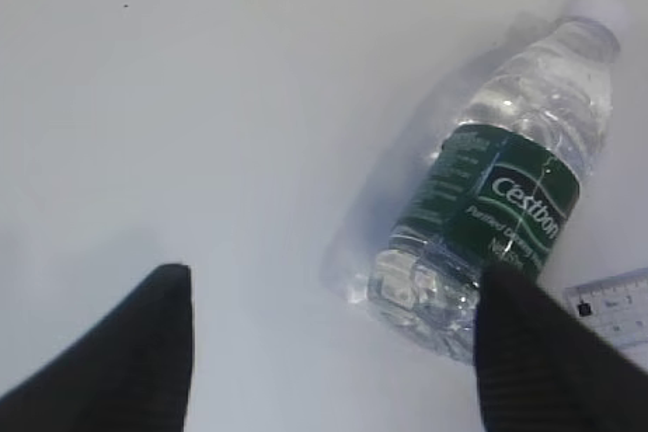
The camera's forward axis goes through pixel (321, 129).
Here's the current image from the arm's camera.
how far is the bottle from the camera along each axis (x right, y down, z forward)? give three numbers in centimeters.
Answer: [6.9, 2.6, 27.0]
